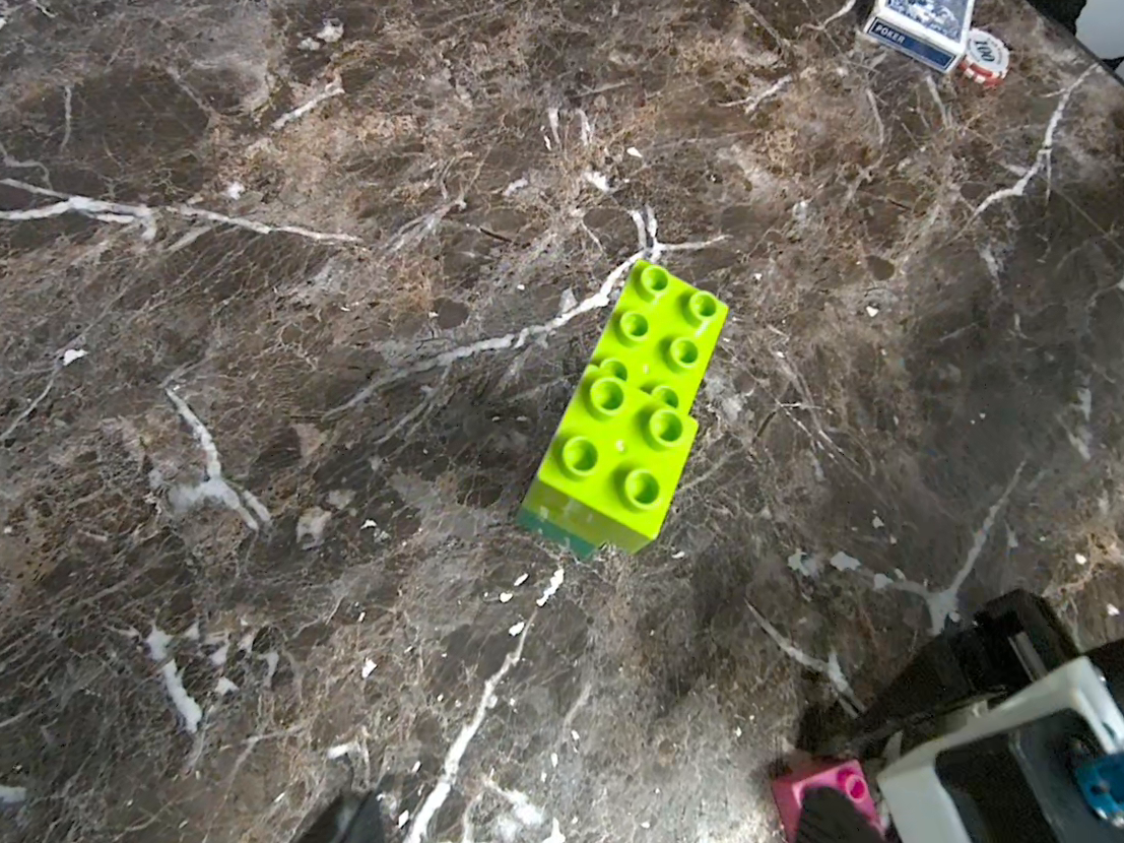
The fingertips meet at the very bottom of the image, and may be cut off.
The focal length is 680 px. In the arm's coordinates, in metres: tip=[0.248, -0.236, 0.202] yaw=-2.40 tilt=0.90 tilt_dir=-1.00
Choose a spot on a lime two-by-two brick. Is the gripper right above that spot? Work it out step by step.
Lime two-by-two brick: at (617, 455)
Where the gripper would land: (478, 775)
Gap right in the picture ~ 0.019 m
Gap up in the picture ~ 0.069 m
Picture right, in the arm's axes = (cos(yaw), sin(yaw)) = (cos(-2.40), sin(-2.40)) = (-0.737, -0.675)
Picture up, in the arm's axes = (-sin(yaw), cos(yaw)) = (0.675, -0.737)
Move = gap right * picture right + gap up * picture up = 0.019 * (-0.737, -0.675) + 0.069 * (0.675, -0.737) = (0.033, -0.064) m
Target = tip + move = (0.248, -0.236) + (0.033, -0.064) = (0.281, -0.300) m
Distance to move = sqrt(0.033**2 + (-0.064)**2) = 0.072 m
Lined up (within 0.02 m)? 0.072 >= 0.02, so no
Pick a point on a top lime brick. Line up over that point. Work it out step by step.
Top lime brick: at (665, 324)
Where the gripper would land: (478, 775)
Gap right in the picture ~ 0.039 m
Gap up in the picture ~ 0.115 m
Picture right, in the arm's axes = (cos(yaw), sin(yaw)) = (cos(-2.40), sin(-2.40)) = (-0.737, -0.675)
Picture up, in the arm's axes = (-sin(yaw), cos(yaw)) = (0.675, -0.737)
Move = gap right * picture right + gap up * picture up = 0.039 * (-0.737, -0.675) + 0.115 * (0.675, -0.737) = (0.049, -0.111) m
Target = tip + move = (0.248, -0.236) + (0.049, -0.111) = (0.297, -0.347) m
Distance to move = sqrt(0.049**2 + (-0.111)**2) = 0.121 m
Lined up to begin with (within 0.02 m)? 0.121 >= 0.02, so no
